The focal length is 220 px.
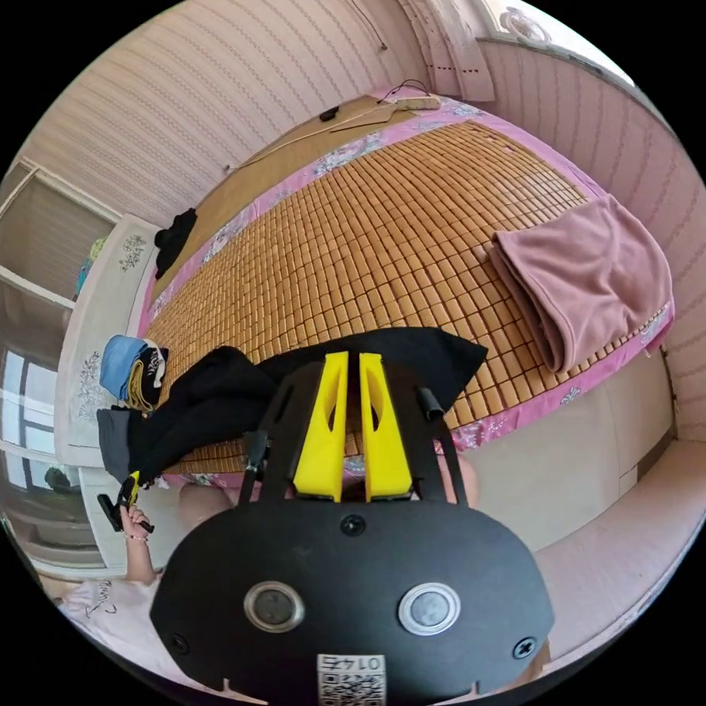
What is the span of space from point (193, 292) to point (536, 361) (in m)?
1.06

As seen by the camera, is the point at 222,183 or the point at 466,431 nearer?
the point at 466,431

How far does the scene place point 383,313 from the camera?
0.37 metres

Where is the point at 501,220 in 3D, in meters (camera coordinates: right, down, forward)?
(0.289, -0.256, 0.319)

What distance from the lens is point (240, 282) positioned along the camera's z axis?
0.58 metres

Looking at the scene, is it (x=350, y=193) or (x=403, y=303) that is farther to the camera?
(x=350, y=193)

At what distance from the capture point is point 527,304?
0.26 m

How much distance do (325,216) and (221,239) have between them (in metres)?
0.56

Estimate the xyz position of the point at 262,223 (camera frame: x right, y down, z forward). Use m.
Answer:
(-0.308, -0.441, 0.631)

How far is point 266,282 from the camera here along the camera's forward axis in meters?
0.53

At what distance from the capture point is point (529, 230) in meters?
0.26

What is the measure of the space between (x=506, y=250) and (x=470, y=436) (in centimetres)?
28.8

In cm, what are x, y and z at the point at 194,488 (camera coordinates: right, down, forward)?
(-48.7, 41.6, 48.5)

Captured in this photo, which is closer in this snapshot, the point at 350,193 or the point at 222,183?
the point at 350,193

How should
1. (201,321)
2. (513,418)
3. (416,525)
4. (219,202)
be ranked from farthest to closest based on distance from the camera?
(219,202) → (201,321) → (513,418) → (416,525)

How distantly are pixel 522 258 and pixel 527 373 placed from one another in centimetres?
17.4

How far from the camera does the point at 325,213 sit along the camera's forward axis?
512 mm

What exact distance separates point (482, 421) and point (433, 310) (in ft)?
0.61

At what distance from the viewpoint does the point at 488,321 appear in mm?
296

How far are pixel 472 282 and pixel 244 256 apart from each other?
650 mm

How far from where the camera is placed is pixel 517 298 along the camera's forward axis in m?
0.27

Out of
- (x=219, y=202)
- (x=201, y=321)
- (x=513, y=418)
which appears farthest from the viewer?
(x=219, y=202)

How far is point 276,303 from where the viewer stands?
0.49m
